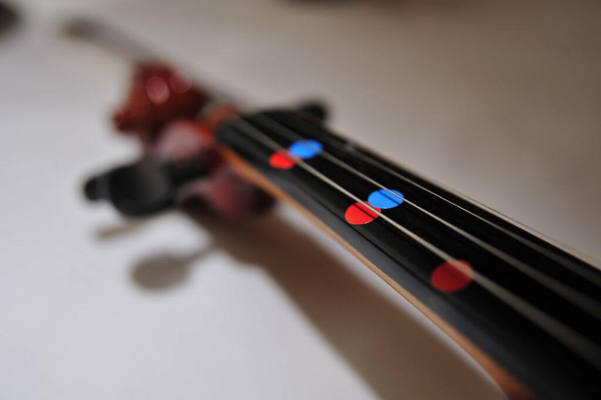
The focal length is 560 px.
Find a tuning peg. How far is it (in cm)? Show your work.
Pixel: (144, 184)
Endpoints: (85, 197), (208, 171)
Apparent size = √((208 − 85)² + (197 − 171)²) = 126 px
Actual size ≈ 3.5 cm
Depth = focal length × actual size / apparent size = 560 × 3.5 / 126 = 15.6 cm
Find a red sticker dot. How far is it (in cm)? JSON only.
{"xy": [452, 276], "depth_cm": 10.4}
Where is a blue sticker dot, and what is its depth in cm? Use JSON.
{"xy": [384, 198], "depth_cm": 12.3}
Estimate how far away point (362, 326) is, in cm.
14.6
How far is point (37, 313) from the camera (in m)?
0.151
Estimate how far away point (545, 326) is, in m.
0.094
